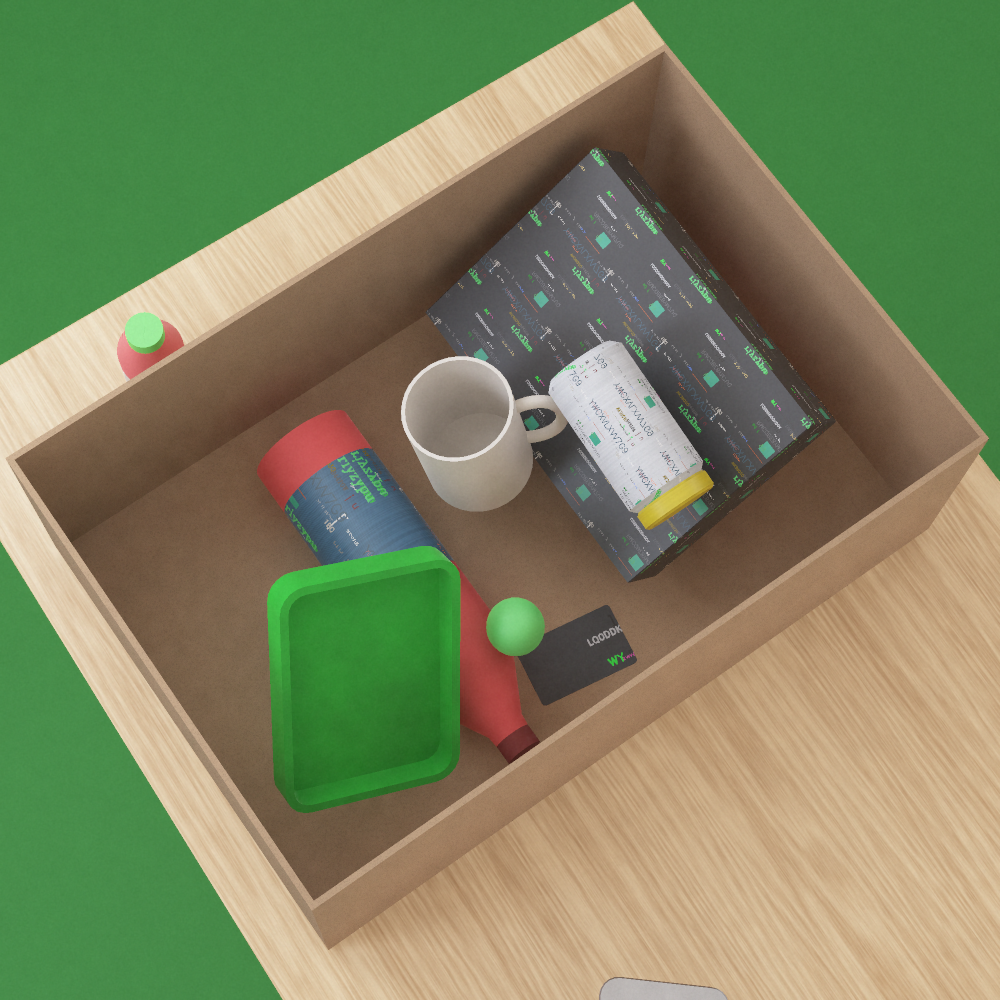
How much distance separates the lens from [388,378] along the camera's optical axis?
6.176ft

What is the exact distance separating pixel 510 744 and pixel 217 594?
0.916 feet

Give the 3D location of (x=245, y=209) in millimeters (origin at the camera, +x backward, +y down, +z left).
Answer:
(-2958, -385, 337)

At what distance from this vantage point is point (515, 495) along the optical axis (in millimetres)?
1770

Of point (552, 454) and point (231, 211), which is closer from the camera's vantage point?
point (552, 454)

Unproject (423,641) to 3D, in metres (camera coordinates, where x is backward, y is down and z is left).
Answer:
(-1.693, 0.107, 0.058)

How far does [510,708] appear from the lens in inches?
68.22

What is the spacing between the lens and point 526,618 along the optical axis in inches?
66.94

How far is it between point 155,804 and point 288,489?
3.399 ft

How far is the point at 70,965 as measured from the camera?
8.673ft

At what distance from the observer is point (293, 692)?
65.31 inches

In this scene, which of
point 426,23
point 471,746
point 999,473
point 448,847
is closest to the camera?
point 448,847

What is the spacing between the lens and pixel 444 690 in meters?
1.709

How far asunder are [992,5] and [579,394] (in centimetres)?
166.1

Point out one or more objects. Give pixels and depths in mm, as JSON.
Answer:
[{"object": "card", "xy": [577, 655], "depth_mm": 1809}, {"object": "box", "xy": [668, 324], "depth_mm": 1730}]

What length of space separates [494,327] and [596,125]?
0.592ft

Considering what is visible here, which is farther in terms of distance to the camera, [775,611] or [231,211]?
[231,211]

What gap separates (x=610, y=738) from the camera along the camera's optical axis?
172.5cm
